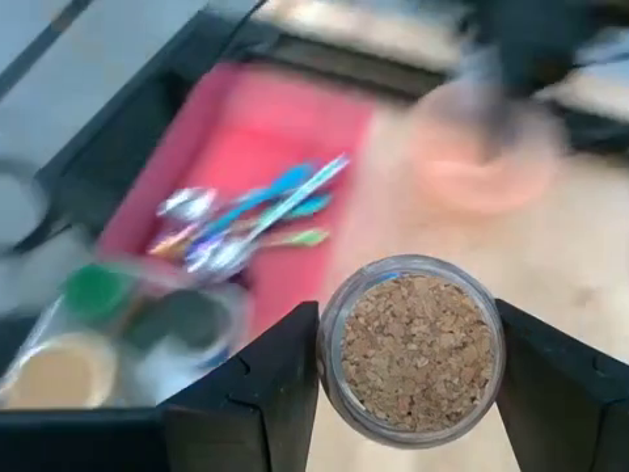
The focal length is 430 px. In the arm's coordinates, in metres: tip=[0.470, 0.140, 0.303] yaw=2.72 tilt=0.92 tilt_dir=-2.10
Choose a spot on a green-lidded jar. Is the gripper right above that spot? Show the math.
Green-lidded jar: pixel (98, 291)
Spot straight below the gripper: (397, 314)
Gap right in the picture ≈ -0.163 m
Gap up in the picture ≈ 0.082 m
Picture right, in the arm's axes = (cos(yaw), sin(yaw)) = (cos(2.72), sin(2.72)) = (-0.912, 0.409)
Picture up, in the arm's axes = (-sin(yaw), cos(yaw)) = (-0.409, -0.912)
Move = gap right × picture right + gap up × picture up = -0.163 × (-0.912, 0.409) + 0.082 × (-0.409, -0.912) = (0.115, -0.141) m
New position = tip + move = (0.470, 0.140) + (0.115, -0.141) = (0.585, -0.001) m
Distance to move = √(0.115² + (-0.141)²) = 0.182 m
Lined up (within 0.02 m)? 0.182 ≥ 0.02, so no
